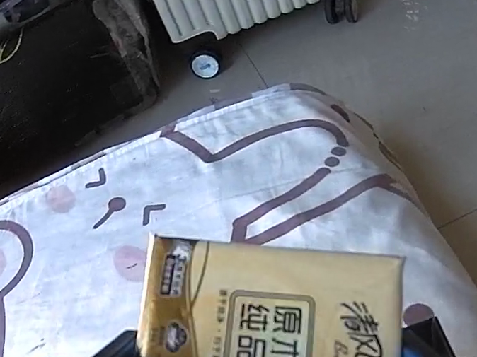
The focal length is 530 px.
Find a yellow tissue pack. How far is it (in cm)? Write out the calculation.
Pixel: (253, 338)
Endpoints: (138, 329), (399, 351)
Size in pixels = sqrt((399 - 138)^2 + (351 - 329)^2) = 262 px
True size: about 6.2 cm
Depth = focal length * true size / size in pixels = 530 * 6.2 / 262 = 12.5 cm
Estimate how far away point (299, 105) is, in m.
0.496
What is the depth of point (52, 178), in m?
0.512
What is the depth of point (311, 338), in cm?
11.8
